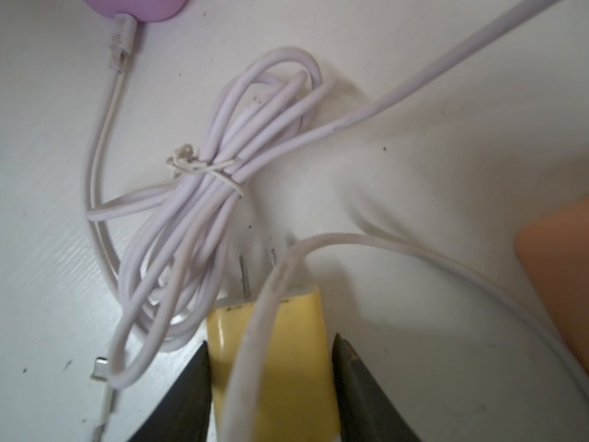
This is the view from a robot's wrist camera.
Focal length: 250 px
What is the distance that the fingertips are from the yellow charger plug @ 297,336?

2.1cm

